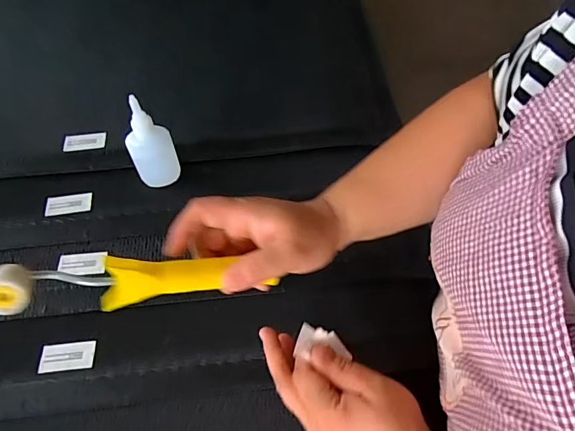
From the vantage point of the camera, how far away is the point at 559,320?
198 millimetres

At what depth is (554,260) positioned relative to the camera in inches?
8.22

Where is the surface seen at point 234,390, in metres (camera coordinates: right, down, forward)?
(-0.049, 0.162, 0.399)

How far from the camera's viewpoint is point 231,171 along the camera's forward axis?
53.2cm

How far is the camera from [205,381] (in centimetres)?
40.2

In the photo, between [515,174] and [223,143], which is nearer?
[515,174]

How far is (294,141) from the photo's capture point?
21.37 inches

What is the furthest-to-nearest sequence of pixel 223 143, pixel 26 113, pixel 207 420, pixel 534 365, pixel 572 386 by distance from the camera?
pixel 26 113
pixel 223 143
pixel 207 420
pixel 534 365
pixel 572 386

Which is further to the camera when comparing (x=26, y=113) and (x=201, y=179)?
(x=26, y=113)

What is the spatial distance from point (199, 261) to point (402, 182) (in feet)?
0.604

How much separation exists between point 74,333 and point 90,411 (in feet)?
0.250

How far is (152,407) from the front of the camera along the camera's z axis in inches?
15.53

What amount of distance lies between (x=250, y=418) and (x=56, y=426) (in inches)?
6.86

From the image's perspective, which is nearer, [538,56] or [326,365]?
[538,56]

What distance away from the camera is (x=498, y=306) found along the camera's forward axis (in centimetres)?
23.6

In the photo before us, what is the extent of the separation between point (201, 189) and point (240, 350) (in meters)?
0.202

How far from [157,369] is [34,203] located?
0.831ft

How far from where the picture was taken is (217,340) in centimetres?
42.2

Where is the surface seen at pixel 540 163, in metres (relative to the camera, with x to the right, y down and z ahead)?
(0.139, -0.029, 0.237)

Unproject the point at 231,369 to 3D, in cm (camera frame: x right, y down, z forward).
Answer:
(-5.3, 14.6, 40.7)

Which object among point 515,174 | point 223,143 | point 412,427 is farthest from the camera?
point 223,143

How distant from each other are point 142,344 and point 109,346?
32mm

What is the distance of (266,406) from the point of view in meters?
0.393
